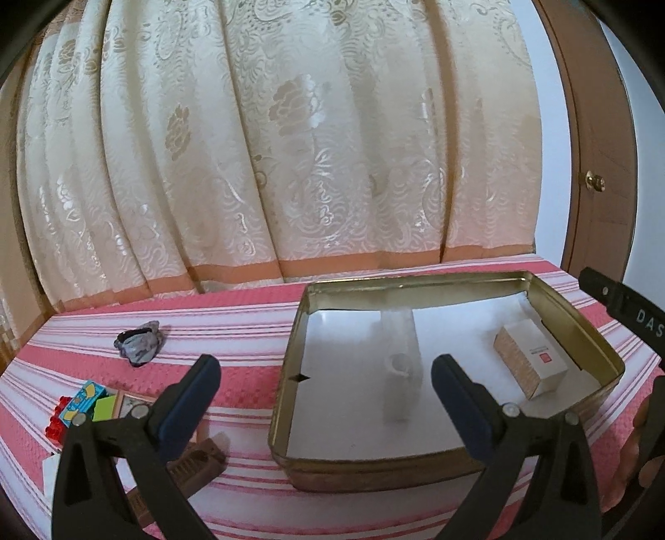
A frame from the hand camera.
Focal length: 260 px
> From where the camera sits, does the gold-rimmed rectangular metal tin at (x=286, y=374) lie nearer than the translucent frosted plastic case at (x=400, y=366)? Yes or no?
Yes.
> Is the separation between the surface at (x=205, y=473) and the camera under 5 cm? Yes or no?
No.
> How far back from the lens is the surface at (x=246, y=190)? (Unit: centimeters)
It's about 32.2 cm away.
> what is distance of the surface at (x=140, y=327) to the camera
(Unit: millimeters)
Its depth is about 251 mm.
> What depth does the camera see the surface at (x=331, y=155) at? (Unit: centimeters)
I'd say 31.3 cm.
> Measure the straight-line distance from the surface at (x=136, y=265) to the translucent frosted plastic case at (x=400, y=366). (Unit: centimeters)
Close to 42.9 cm.
